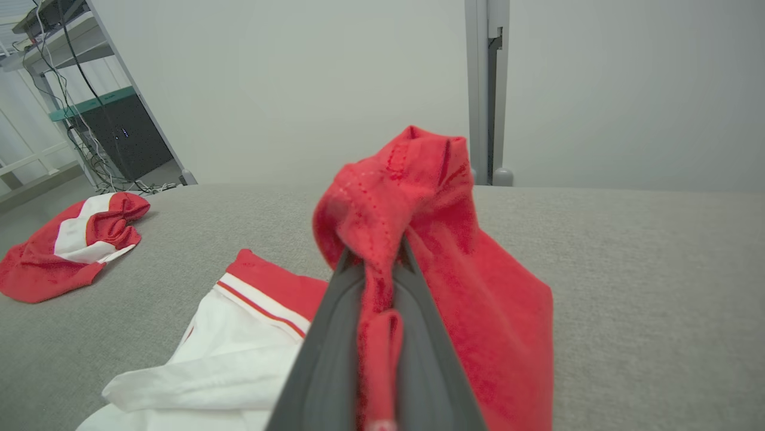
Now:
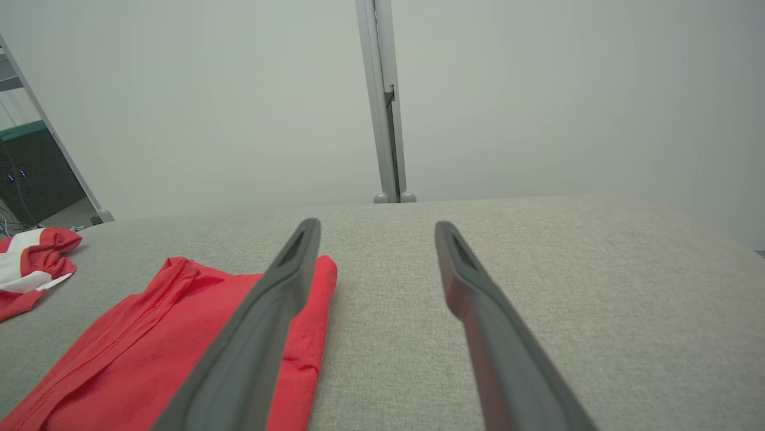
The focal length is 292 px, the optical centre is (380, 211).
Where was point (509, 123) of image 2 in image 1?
[665, 80]
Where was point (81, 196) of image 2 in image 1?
[169, 157]
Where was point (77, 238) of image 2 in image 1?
[146, 205]
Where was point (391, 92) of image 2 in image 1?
[497, 38]
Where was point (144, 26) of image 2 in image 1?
out of view
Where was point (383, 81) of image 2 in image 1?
[489, 21]
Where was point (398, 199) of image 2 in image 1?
[489, 177]
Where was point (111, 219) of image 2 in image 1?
[193, 181]
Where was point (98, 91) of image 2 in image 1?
[175, 50]
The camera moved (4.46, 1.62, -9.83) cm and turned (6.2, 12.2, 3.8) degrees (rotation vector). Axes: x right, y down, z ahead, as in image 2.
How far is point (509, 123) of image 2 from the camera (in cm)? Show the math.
Match in image 1: (665, 80)
Lens distortion: too large to triangulate
Estimated depth: about 62.0 cm
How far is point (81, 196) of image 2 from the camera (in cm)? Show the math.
Match in image 1: (169, 157)
Lens distortion: too large to triangulate
Estimated depth: about 173.1 cm
